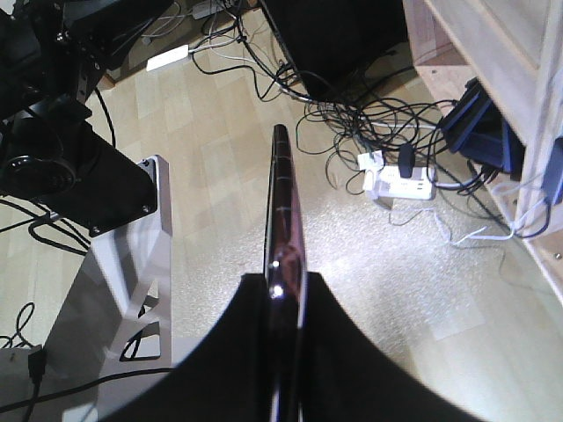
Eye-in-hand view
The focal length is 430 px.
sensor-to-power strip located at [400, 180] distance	4 feet.
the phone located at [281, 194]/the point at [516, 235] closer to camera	The phone located at [281, 194].
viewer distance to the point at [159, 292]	2 feet.
